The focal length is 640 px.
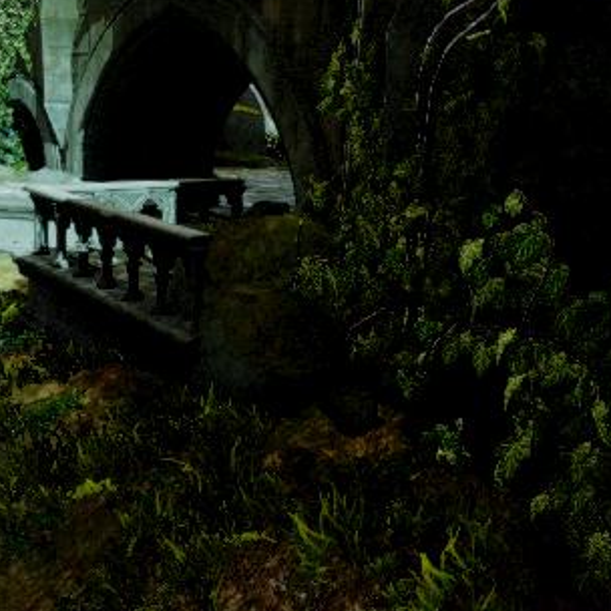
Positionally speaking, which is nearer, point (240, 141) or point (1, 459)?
point (1, 459)

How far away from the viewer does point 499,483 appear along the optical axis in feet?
13.7

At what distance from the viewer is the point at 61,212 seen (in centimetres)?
778

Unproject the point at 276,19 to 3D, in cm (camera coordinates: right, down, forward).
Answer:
(-49, -452, 1000)

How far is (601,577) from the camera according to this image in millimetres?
3713

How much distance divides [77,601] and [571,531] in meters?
2.96

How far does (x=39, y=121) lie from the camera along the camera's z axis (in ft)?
52.1

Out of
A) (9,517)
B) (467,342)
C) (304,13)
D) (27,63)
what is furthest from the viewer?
(27,63)

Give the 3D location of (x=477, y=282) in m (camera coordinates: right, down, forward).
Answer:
(1.05, -0.15, 4.12)

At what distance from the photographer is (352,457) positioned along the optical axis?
4.55 metres

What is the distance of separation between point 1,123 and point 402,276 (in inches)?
620

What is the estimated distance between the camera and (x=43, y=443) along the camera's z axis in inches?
205

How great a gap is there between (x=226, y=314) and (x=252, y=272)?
80 centimetres

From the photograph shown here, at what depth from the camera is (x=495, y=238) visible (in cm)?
406

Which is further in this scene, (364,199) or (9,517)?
(364,199)

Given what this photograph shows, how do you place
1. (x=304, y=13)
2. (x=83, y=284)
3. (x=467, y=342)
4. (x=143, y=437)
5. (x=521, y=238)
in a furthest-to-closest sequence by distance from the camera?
(x=304, y=13), (x=83, y=284), (x=143, y=437), (x=467, y=342), (x=521, y=238)

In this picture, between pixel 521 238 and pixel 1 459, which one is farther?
pixel 1 459

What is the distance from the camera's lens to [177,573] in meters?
3.90

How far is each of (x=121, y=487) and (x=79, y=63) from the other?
12.5 meters

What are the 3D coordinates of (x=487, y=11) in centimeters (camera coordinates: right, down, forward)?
(121, -200, 444)

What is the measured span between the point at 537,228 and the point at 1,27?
1752 cm

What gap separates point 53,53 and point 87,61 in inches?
51.8

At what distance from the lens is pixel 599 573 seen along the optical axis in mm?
3734
